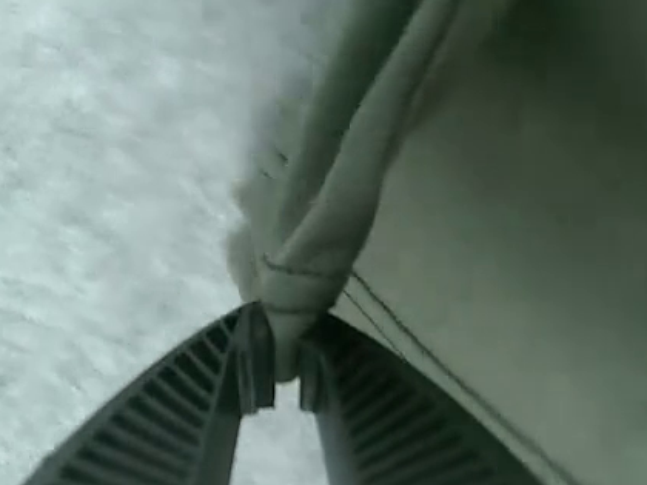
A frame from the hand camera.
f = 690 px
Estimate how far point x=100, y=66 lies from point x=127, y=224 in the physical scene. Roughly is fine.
Around 5 cm.
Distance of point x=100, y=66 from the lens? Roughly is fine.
Around 23 cm.
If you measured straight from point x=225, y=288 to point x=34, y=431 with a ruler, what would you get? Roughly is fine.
Around 10 cm.
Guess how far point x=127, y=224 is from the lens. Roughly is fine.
Around 24 cm.
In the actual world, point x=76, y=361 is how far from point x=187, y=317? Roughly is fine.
Around 5 cm.
